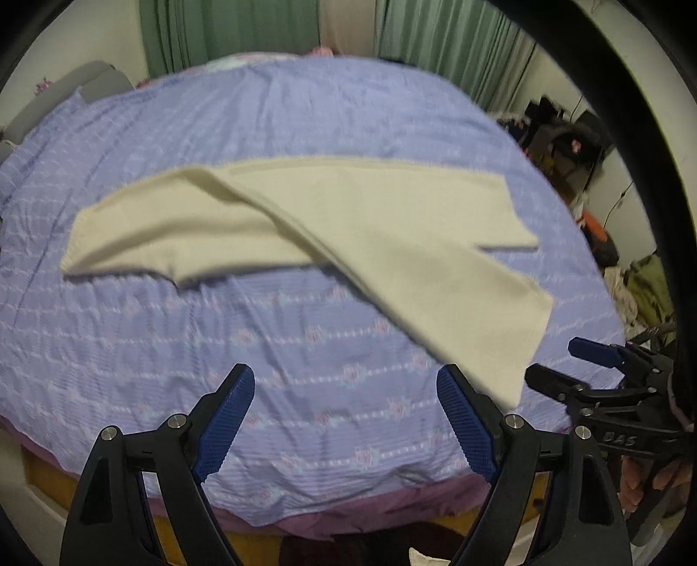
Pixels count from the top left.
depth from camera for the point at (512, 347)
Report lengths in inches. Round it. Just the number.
13
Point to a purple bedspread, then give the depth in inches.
(270, 361), 12 inches
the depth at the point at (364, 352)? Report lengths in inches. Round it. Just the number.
13
